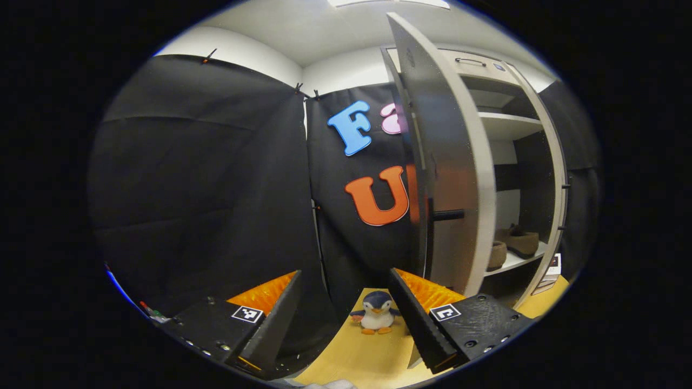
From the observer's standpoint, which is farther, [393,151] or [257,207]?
[393,151]

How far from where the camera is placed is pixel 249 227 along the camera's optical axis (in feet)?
1.99

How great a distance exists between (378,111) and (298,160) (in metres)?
0.54

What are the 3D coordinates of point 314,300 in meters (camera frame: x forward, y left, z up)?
(0.887, 0.192, -0.726)

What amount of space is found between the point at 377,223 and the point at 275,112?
839 millimetres

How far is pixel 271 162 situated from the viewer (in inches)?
28.04

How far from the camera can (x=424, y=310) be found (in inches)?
2.84

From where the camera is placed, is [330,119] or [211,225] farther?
[330,119]

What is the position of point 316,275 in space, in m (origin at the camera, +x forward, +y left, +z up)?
(0.933, 0.176, -0.532)

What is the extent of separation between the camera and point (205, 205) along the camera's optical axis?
45.4 centimetres

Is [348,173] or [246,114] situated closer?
[246,114]

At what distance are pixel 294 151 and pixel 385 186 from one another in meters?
0.52

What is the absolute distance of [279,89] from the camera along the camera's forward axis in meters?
0.70

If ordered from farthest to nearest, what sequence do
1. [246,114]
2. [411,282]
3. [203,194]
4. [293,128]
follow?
1. [293,128]
2. [246,114]
3. [203,194]
4. [411,282]

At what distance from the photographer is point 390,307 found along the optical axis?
47.7cm

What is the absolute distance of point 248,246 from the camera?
0.60 m

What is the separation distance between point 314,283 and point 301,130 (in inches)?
39.92

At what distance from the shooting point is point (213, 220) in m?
0.48

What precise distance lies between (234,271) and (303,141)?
31.32 inches

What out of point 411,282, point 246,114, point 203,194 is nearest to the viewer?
point 411,282

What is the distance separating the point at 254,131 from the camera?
621 mm

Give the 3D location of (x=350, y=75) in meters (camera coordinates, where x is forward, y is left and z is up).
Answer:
(0.917, -0.030, 0.960)

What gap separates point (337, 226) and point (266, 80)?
3.264 feet
